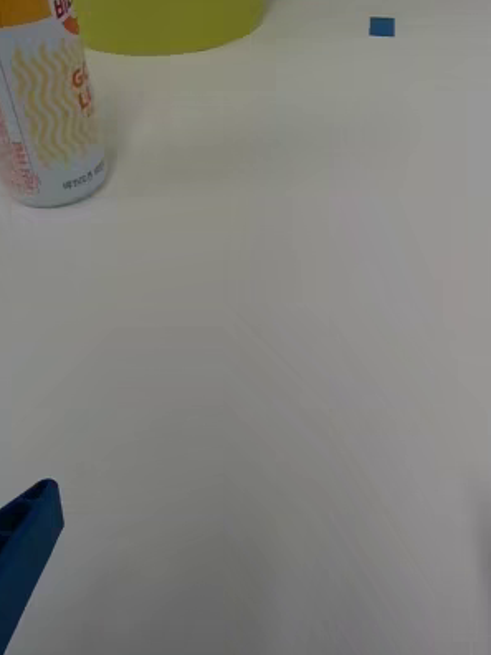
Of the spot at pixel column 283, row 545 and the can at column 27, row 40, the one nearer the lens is the spot at pixel column 283, row 545.
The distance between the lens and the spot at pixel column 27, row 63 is 10.6 inches.
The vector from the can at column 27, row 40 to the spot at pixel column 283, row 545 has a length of 8.5 inches.
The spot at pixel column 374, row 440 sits 8.7 inches from the camera.
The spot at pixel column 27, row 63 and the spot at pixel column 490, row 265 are 8.4 inches apart.
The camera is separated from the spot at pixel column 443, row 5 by 20.2 inches.
